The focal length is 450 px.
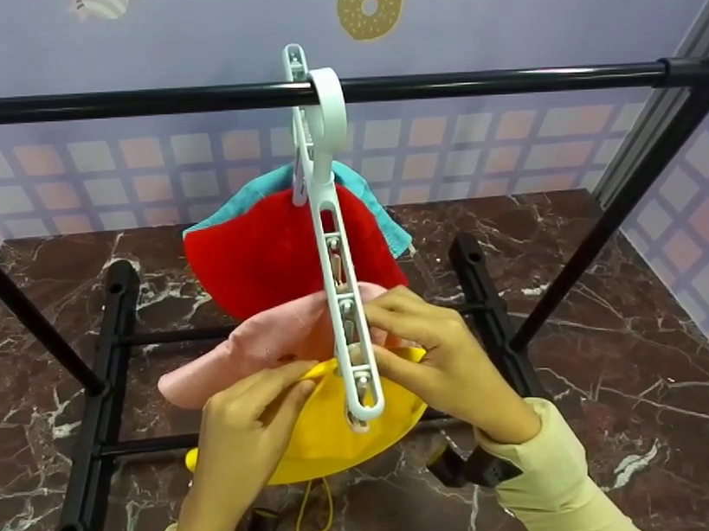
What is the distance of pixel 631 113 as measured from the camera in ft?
2.823

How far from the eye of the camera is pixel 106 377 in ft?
1.823

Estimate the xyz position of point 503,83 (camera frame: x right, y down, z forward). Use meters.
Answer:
(0.104, -0.129, 0.341)

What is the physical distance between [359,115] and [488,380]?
1.744 ft

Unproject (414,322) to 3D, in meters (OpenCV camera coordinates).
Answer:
(0.042, 0.040, 0.323)

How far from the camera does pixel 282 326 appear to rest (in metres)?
0.395

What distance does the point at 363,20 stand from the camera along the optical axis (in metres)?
0.639

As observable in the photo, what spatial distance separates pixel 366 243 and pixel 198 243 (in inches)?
7.33

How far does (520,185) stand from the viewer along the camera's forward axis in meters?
0.925

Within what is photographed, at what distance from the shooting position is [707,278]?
0.793 metres

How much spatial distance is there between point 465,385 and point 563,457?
0.288 feet

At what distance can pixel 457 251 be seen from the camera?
773 mm

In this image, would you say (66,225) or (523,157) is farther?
(523,157)

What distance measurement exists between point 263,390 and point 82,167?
57.6 centimetres

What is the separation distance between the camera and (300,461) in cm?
39.8

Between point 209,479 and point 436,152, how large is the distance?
67.2 centimetres

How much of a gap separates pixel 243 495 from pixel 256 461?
0.026 meters

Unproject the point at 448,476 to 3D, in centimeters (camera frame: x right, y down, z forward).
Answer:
(7.7, 17.3, 37.3)

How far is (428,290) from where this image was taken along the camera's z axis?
75.1 cm
